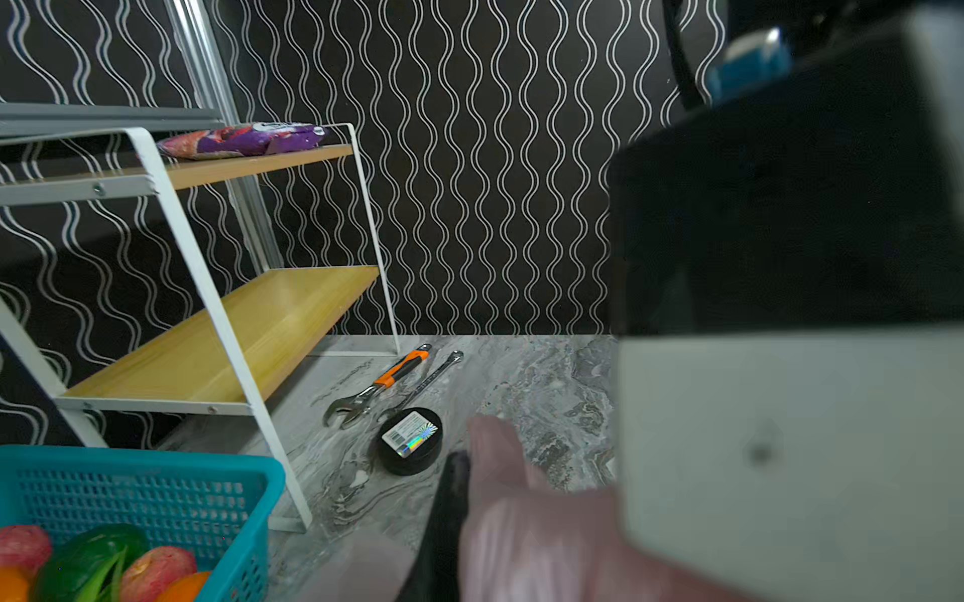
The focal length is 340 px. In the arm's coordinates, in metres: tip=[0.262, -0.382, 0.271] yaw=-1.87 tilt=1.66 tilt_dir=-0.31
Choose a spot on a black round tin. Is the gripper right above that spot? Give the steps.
Black round tin: at (409, 440)
Where the gripper would land: (470, 476)
Gap right in the picture ≈ -0.095 m
Gap up in the picture ≈ 0.249 m
Picture right, in the arm's axes = (cos(yaw), sin(yaw)) = (cos(-1.87), sin(-1.87)) = (-0.295, -0.956)
Picture up, in the arm's axes = (-sin(yaw), cos(yaw)) = (0.956, -0.295)
Move = gap right × picture right + gap up × picture up = -0.095 × (-0.295, -0.956) + 0.249 × (0.956, -0.295) = (0.266, 0.017) m
Goal = tip + move = (0.262, -0.382) + (0.266, 0.017) = (0.528, -0.365) m
Distance to move = √(0.266² + 0.017²) = 0.267 m
Lined up (within 0.02 m)? 0.267 ≥ 0.02, so no
